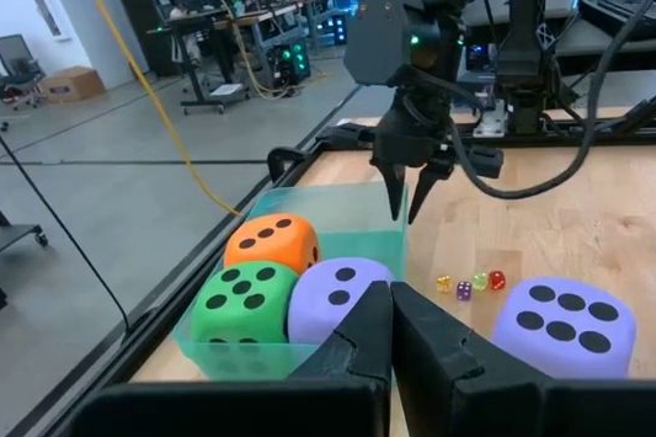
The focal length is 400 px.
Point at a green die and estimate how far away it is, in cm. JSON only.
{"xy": [240, 309], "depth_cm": 30.8}
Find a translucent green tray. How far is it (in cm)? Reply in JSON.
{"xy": [344, 208], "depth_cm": 53.7}
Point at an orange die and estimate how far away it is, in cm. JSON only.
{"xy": [276, 238], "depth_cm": 38.2}
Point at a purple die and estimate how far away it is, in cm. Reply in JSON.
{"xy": [565, 325], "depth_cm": 25.4}
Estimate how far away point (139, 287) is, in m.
1.960
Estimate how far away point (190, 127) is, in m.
4.119
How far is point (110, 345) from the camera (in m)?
1.658
